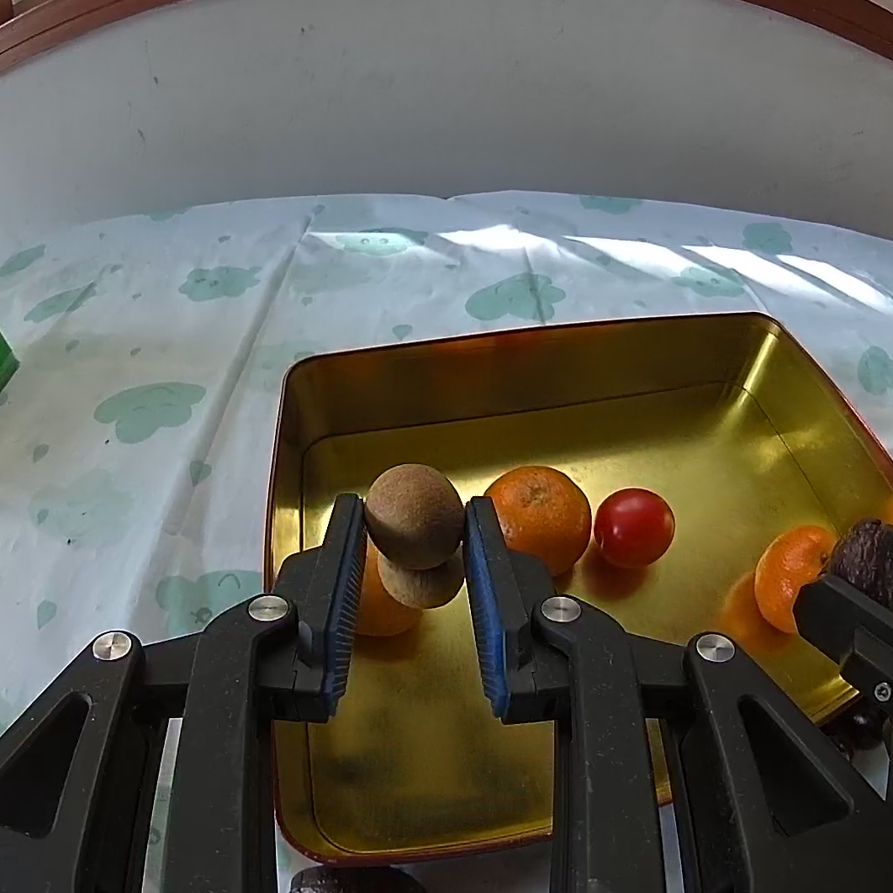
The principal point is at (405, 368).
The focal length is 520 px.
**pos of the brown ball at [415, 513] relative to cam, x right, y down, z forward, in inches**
(0.0, 1.2, 4.3)

